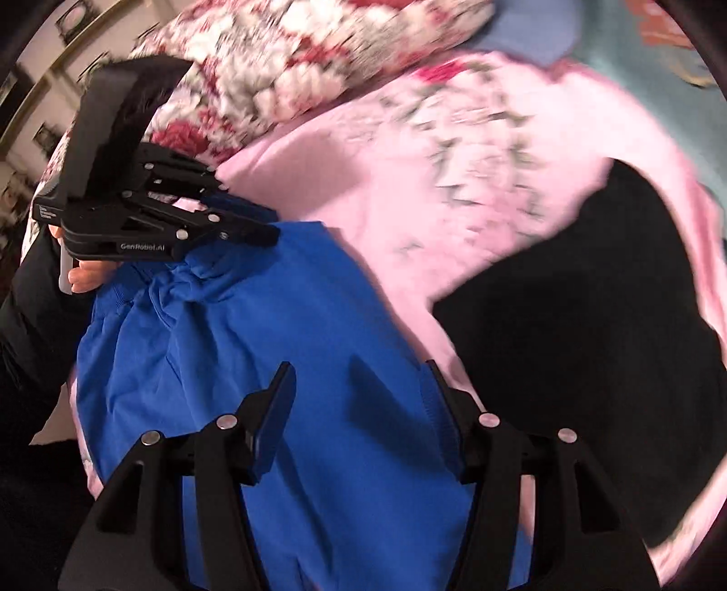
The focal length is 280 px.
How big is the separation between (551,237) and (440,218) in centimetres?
9.5

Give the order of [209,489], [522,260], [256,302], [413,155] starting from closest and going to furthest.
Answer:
[209,489] < [522,260] < [256,302] < [413,155]

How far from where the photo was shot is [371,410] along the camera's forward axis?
17.2 centimetres

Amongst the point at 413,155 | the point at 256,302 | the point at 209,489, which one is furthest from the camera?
the point at 413,155

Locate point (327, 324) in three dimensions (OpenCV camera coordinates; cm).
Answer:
(-2.3, 1.9, 19.6)

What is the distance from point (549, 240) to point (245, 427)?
0.733 ft

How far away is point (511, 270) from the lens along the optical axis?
18.3cm

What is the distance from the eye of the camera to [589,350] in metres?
0.145

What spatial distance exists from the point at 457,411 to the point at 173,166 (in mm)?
238

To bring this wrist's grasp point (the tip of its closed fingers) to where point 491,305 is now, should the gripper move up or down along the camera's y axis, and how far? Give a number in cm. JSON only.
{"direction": "up", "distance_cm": 3.1}

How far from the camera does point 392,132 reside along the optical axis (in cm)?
26.1

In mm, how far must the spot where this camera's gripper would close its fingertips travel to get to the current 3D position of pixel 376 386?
53

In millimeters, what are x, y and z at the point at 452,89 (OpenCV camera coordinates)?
(112, -252, 257)

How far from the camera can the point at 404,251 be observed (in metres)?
0.224

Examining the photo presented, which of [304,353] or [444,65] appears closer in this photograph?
[304,353]

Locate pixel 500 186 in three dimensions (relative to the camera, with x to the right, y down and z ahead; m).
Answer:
(0.126, -0.100, 0.215)

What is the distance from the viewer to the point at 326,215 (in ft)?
0.816

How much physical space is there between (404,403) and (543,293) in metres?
0.123

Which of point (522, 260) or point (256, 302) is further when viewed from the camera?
point (256, 302)

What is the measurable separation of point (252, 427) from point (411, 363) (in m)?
0.123

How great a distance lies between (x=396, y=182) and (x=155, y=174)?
8.16 inches

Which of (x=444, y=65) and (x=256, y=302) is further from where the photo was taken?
(x=444, y=65)

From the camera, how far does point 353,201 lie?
0.247 m

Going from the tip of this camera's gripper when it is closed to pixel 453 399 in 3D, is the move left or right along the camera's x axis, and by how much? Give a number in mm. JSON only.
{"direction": "right", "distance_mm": 34}

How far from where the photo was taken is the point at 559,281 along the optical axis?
16.2 cm

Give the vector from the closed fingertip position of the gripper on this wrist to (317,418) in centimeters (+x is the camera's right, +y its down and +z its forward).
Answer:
(-3.0, 4.5, 4.5)

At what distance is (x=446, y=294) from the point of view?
0.678ft
